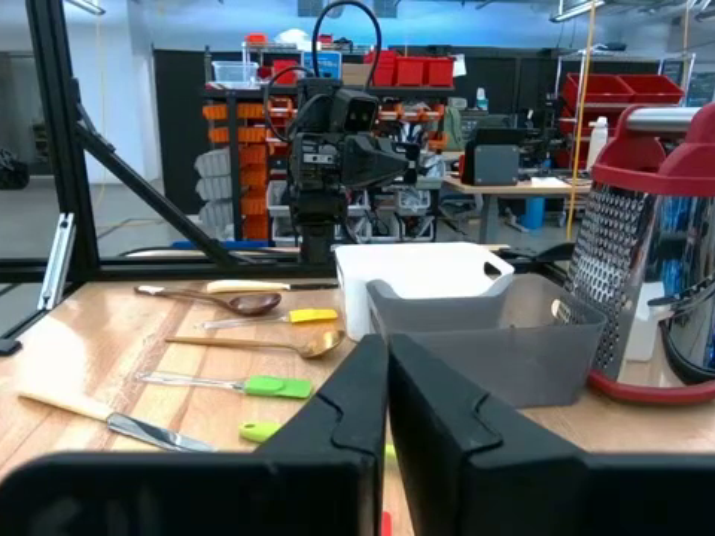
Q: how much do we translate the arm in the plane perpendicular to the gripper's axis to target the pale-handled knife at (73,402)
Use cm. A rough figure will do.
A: Left by 21 cm; down by 17 cm.
